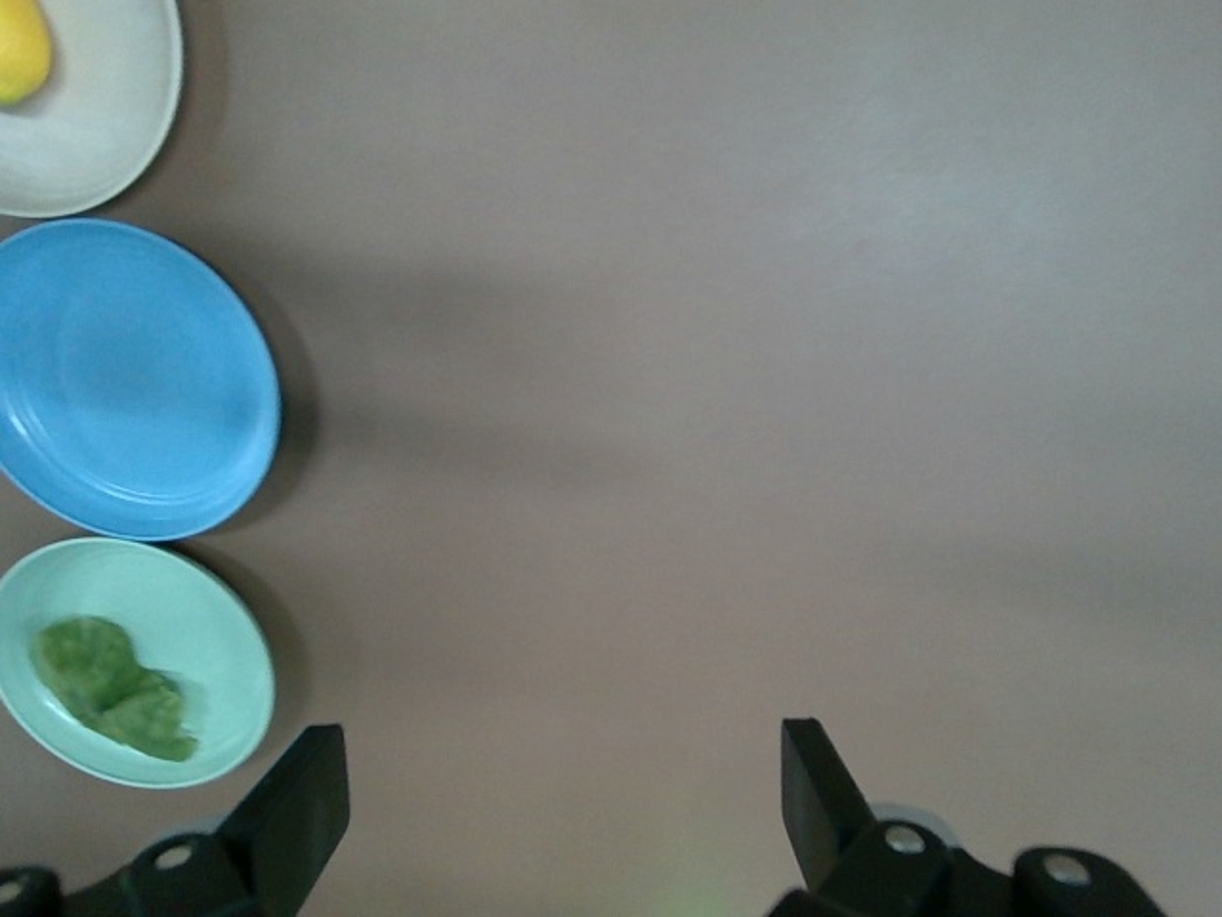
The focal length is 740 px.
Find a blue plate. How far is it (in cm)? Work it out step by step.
Position in the image: (138, 373)
Endpoints: (140, 230), (140, 539)
Size in the image = 539 - 230 = 309 px
True size ≈ 19.4 cm
Depth = focal length × true size / size in the image = 740 × 19.4 / 309 = 46.5 cm
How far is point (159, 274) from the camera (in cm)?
43.5
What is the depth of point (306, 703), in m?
0.536
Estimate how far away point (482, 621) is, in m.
0.508
